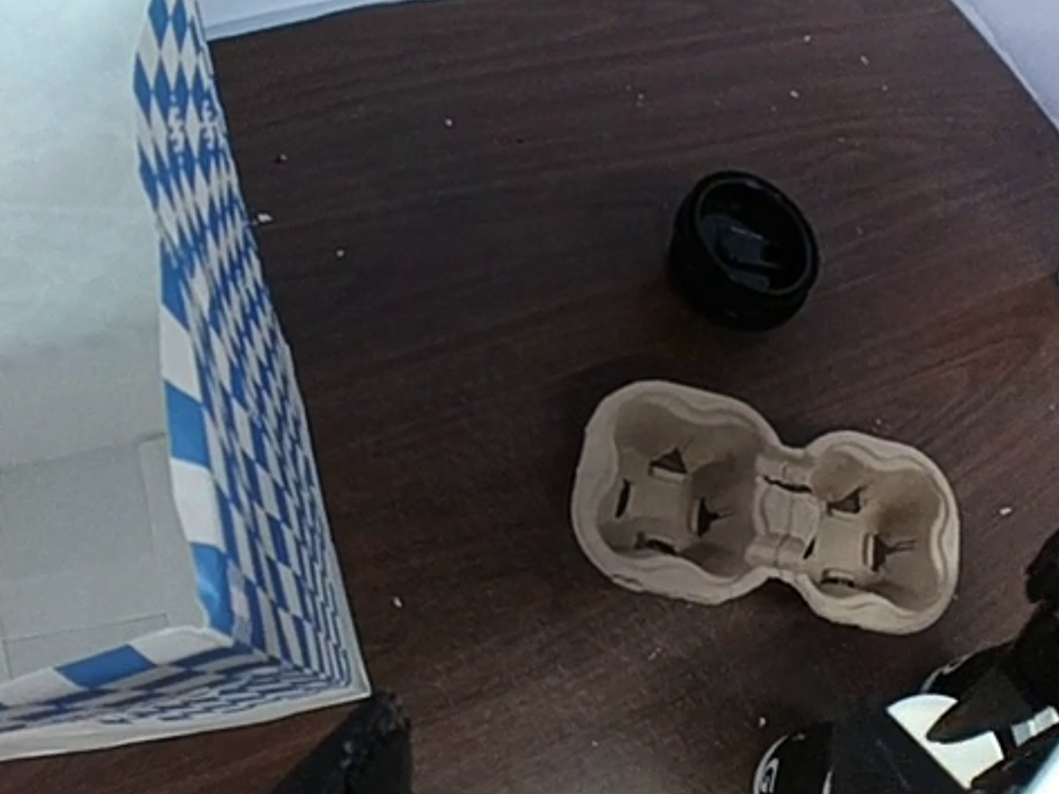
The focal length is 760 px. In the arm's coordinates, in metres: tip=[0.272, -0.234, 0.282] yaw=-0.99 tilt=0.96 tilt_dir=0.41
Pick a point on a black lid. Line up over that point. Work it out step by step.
Black lid: pixel (741, 250)
Spot straight below the gripper: (485, 731)
Offset right in the image: about 0.129 m
Offset up in the image: about 0.269 m
Image right, in the arm's axes = (cos(yaw), sin(yaw)) = (cos(-0.99), sin(-0.99)) = (0.549, -0.836)
Image up, in the arm's axes = (-sin(yaw), cos(yaw)) = (0.836, 0.549)
Move = offset right * image right + offset up * image up = 0.129 * (0.549, -0.836) + 0.269 * (0.836, 0.549) = (0.296, 0.040) m
Target = tip + move = (0.272, -0.234) + (0.296, 0.040) = (0.568, -0.194) m
Distance to move = sqrt(0.296^2 + 0.040^2) = 0.299 m
Lined up to begin with (within 0.02 m)? 0.299 >= 0.02, so no
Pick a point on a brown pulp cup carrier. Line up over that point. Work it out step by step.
Brown pulp cup carrier: pixel (696, 508)
Spot straight below the gripper: (485, 731)
Offset right in the image: about 0.106 m
Offset up in the image: about 0.121 m
Image right, in the arm's axes = (cos(yaw), sin(yaw)) = (cos(-0.99), sin(-0.99)) = (0.549, -0.836)
Image up, in the arm's axes = (-sin(yaw), cos(yaw)) = (0.836, 0.549)
Move = offset right * image right + offset up * image up = 0.106 * (0.549, -0.836) + 0.121 * (0.836, 0.549) = (0.159, -0.022) m
Target = tip + move = (0.272, -0.234) + (0.159, -0.022) = (0.431, -0.256) m
Distance to move = sqrt(0.159^2 + (-0.022)^2) = 0.161 m
Lined up to begin with (within 0.02 m)? 0.161 >= 0.02, so no
